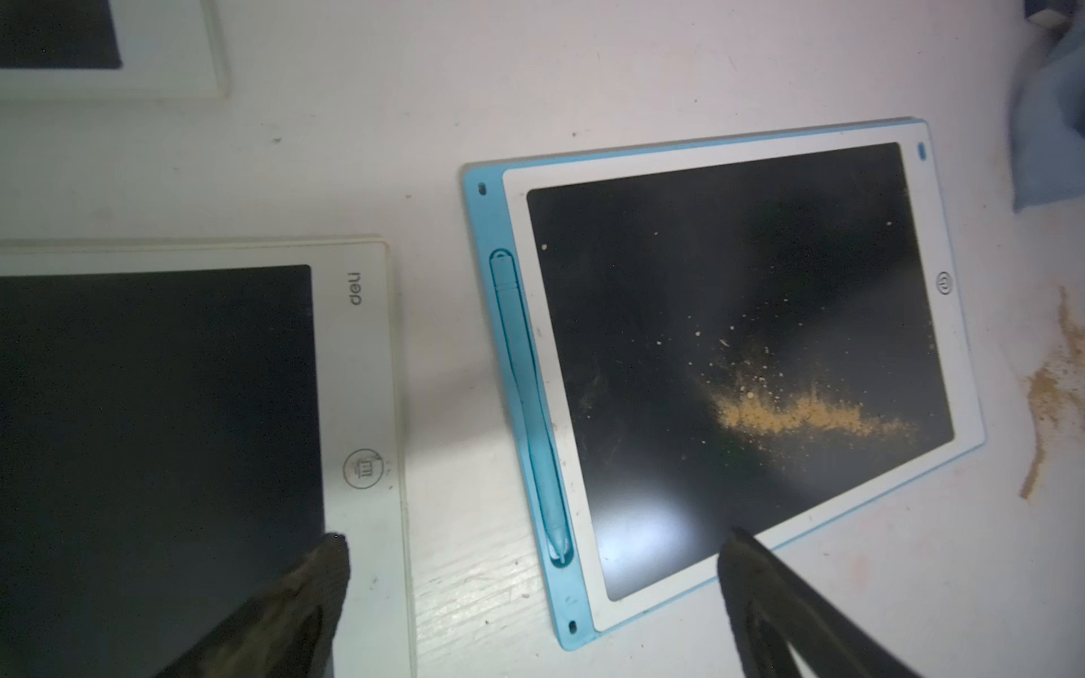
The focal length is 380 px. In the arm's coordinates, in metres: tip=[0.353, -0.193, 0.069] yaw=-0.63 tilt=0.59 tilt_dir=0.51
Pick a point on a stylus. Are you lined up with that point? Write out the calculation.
Stylus: pixel (503, 264)
Spot straight below the gripper: (496, 477)
Gap right in the picture: about 0.003 m
Gap up in the picture: about 0.081 m
Picture right, in the arm's axes = (cos(yaw), sin(yaw)) = (cos(-0.63), sin(-0.63)) = (0.808, -0.589)
Picture up, in the arm's axes = (-sin(yaw), cos(yaw)) = (0.589, 0.808)
Move = gap right * picture right + gap up * picture up = 0.003 * (0.808, -0.589) + 0.081 * (0.589, 0.808) = (0.050, 0.064) m
Target = tip + move = (0.353, -0.193) + (0.050, 0.064) = (0.403, -0.129) m
Length of the move = sqrt(0.050^2 + 0.064^2) = 0.081 m
Lined up (within 0.02 m)? 0.081 >= 0.02, so no
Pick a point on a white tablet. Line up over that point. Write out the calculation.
White tablet: pixel (740, 344)
Spot straight below the gripper: (496, 477)
Gap right in the picture: about 0.122 m
Gap up in the picture: about 0.051 m
Picture right, in the arm's axes = (cos(yaw), sin(yaw)) = (cos(-0.63), sin(-0.63)) = (0.808, -0.589)
Picture up, in the arm's axes = (-sin(yaw), cos(yaw)) = (0.589, 0.808)
Move = gap right * picture right + gap up * picture up = 0.122 * (0.808, -0.589) + 0.051 * (0.589, 0.808) = (0.129, -0.031) m
Target = tip + move = (0.353, -0.193) + (0.129, -0.031) = (0.482, -0.224) m
Length of the move = sqrt(0.129^2 + (-0.031)^2) = 0.133 m
Lined up before the move (within 0.02 m)? 0.133 >= 0.02, so no
